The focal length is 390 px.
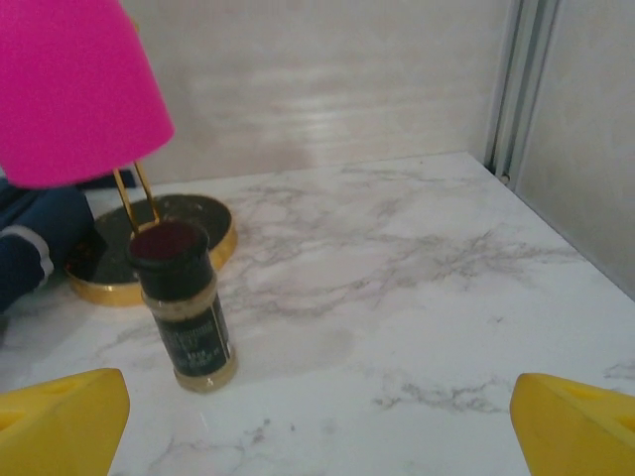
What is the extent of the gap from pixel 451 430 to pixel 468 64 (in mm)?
402

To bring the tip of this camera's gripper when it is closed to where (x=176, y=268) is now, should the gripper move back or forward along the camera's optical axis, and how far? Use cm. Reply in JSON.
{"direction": "forward", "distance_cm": 9.7}

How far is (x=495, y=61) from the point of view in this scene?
1.477 ft

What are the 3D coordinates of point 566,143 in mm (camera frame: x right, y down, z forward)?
(258, -102, 401)

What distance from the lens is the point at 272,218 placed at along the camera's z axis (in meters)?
0.410

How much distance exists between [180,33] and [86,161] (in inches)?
11.62

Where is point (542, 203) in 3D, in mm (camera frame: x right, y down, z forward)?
(260, -43, 447)

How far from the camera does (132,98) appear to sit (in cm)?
18.0

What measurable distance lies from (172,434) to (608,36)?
17.96 inches

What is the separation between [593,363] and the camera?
0.798 feet

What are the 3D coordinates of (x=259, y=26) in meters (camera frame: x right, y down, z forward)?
(-0.060, -0.223, 0.403)

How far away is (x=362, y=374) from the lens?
248 mm

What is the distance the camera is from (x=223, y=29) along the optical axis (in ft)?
1.323

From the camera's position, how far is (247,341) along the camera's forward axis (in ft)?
0.905

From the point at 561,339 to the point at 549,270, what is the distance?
76 mm

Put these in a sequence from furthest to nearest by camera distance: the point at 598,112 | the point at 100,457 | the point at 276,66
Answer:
1. the point at 276,66
2. the point at 598,112
3. the point at 100,457

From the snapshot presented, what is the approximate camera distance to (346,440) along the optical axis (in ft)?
0.699

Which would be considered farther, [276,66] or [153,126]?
[276,66]

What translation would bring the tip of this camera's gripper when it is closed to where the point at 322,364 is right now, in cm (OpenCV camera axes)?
(0.3, 4.5, 16.3)

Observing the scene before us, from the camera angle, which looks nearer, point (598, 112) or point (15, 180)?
point (15, 180)

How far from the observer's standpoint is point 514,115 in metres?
0.465

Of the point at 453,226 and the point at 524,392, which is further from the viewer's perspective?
the point at 453,226

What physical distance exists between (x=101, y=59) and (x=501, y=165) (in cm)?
46.5

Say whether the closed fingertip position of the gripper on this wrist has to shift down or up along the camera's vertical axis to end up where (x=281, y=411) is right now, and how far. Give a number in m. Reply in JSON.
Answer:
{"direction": "down", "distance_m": 0.064}

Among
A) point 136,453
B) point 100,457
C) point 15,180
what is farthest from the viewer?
point 136,453

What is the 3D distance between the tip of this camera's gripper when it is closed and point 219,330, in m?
0.150

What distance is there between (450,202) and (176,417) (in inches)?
12.82
